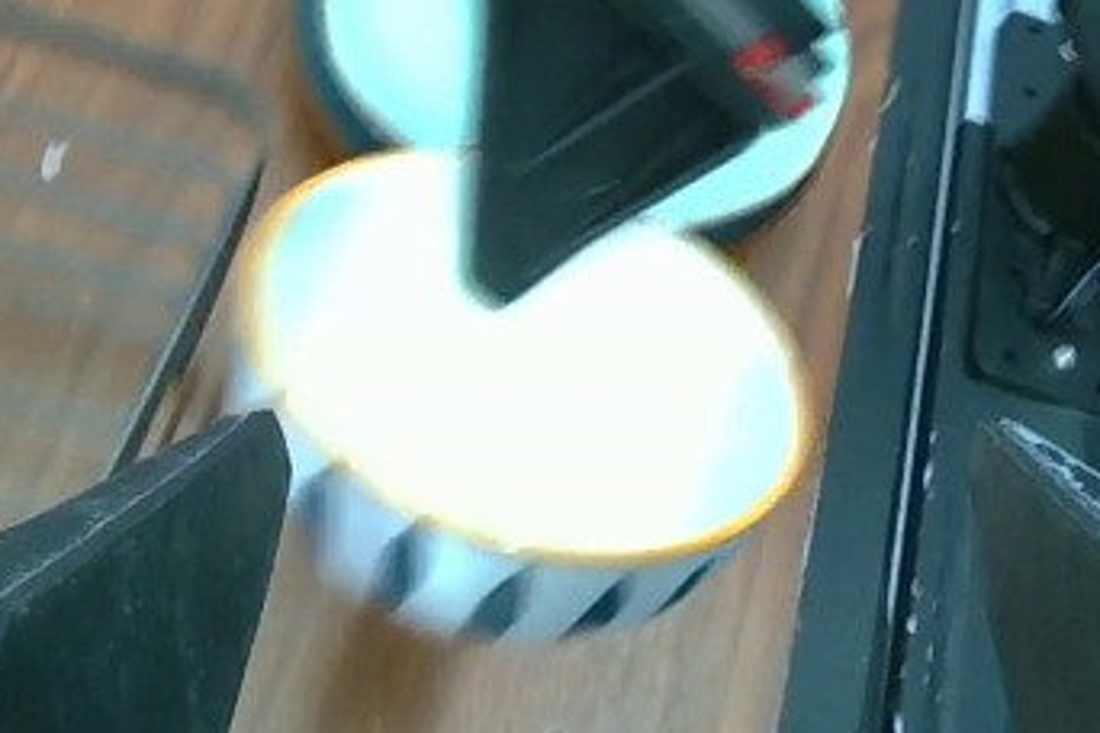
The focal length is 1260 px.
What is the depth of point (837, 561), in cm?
43.2
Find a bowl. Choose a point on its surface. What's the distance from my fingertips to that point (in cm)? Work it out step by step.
Where the fingertips would meet: pixel (623, 446), depth: about 14.8 cm
Bowl: pixel (538, 467), depth: about 27.6 cm
Ahead = object depth - fingertip depth = 27.6 - 14.8 = 12.8 cm
Right of the fingertips: about -2.6 cm
Down from the fingertips: about 2.6 cm
Total distance = sqrt(ahead^2 + right^2 + down^2) = sqrt(12.8^2 + (-2.6)^2 + 2.6^2) = 13.3 cm
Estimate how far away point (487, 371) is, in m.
0.288
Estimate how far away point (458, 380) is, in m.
0.283
